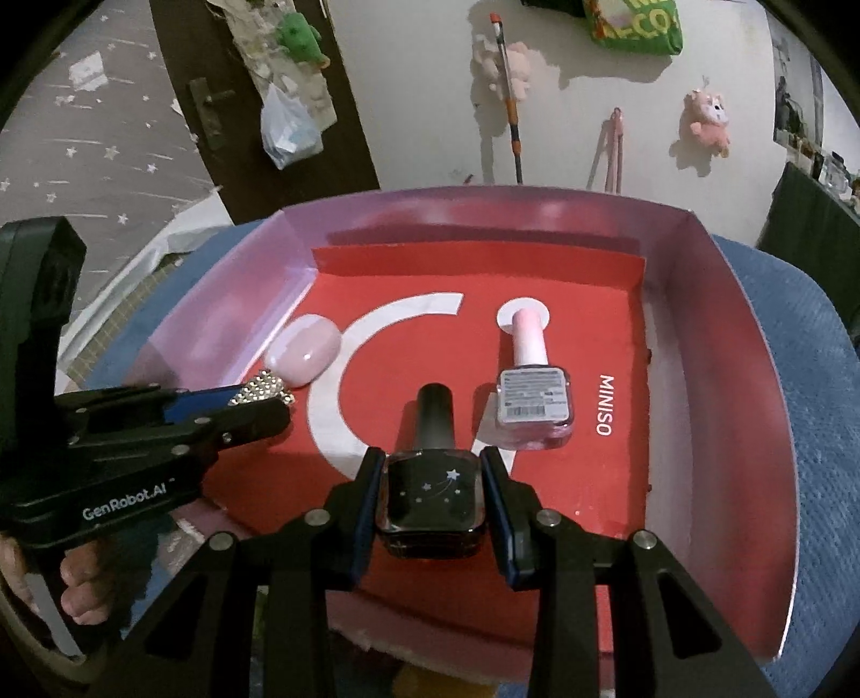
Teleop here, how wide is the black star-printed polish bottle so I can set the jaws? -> 33 mm.
